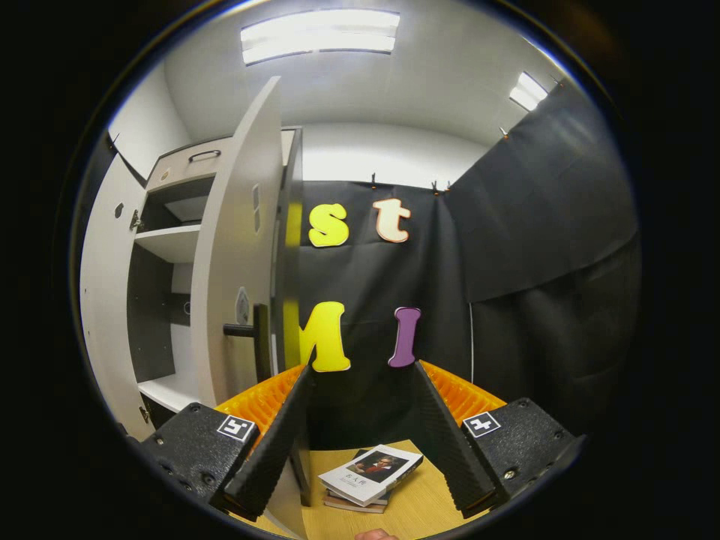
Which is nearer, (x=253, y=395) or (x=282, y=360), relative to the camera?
(x=253, y=395)

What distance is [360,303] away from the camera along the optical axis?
786mm

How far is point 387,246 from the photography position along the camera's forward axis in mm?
834

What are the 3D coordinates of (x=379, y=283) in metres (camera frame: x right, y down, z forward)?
(0.071, 0.056, 0.813)

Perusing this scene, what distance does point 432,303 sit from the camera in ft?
2.799

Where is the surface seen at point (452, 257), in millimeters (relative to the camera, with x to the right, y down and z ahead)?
(392, -65, 906)

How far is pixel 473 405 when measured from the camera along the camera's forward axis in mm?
80

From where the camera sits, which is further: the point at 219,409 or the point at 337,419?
the point at 337,419

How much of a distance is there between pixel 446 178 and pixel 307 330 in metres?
1.058

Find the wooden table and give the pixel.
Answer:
[422, 502]

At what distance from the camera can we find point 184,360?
1.729 ft

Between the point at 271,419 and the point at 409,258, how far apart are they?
0.830 metres

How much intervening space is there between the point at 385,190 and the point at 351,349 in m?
0.738

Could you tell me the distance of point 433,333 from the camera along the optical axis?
829 millimetres

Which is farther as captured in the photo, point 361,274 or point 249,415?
point 361,274

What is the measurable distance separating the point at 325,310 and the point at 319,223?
1.181 feet

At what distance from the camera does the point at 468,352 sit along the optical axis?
833 mm

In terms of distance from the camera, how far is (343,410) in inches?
27.09
